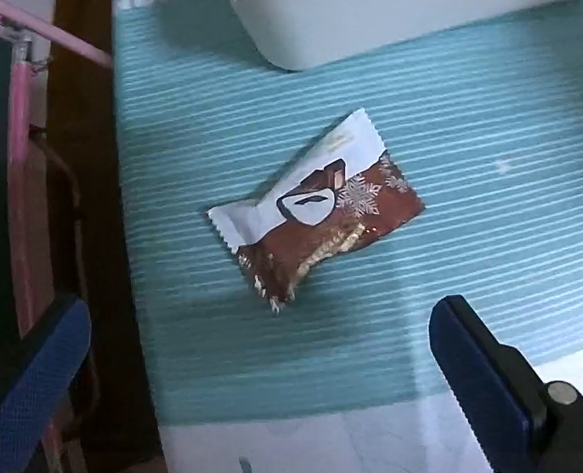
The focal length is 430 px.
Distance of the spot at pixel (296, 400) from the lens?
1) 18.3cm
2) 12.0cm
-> 1
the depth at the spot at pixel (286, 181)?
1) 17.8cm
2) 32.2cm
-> 1
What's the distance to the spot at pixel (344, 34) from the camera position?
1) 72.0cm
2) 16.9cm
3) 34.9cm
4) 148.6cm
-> 2
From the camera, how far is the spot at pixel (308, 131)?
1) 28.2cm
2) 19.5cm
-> 2
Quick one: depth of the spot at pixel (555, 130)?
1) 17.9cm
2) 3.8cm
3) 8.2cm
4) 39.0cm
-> 1
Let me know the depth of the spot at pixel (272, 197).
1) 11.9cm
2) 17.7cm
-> 2
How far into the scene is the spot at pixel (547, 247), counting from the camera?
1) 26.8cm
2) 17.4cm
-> 2
